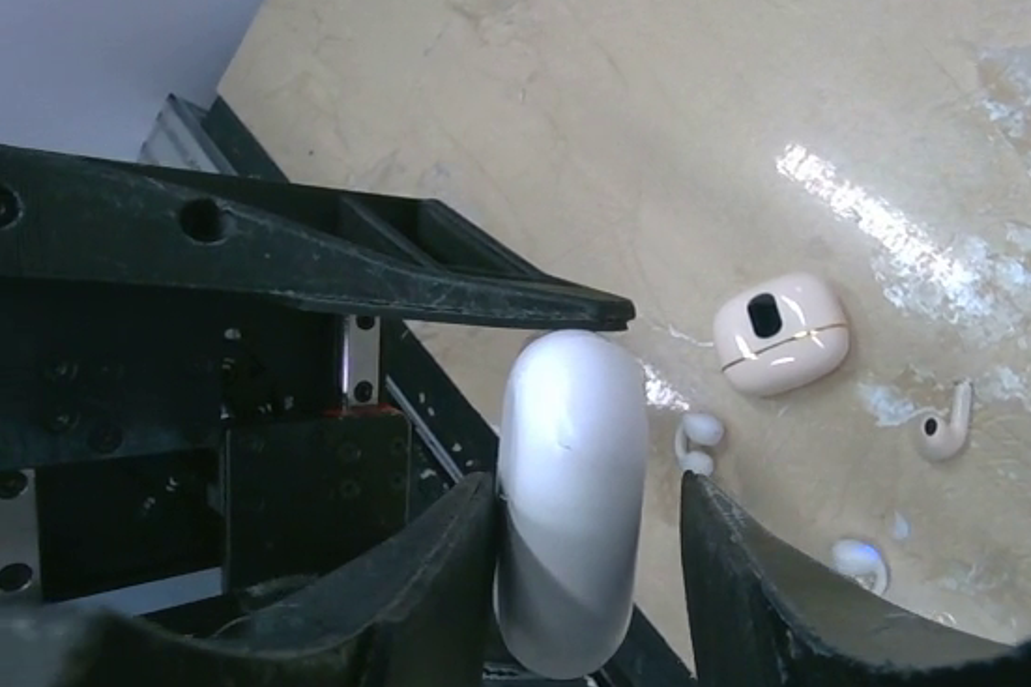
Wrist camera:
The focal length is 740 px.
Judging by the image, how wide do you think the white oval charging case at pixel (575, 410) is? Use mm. 24
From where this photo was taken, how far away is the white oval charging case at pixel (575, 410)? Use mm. 125
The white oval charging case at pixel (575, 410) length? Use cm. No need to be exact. 6
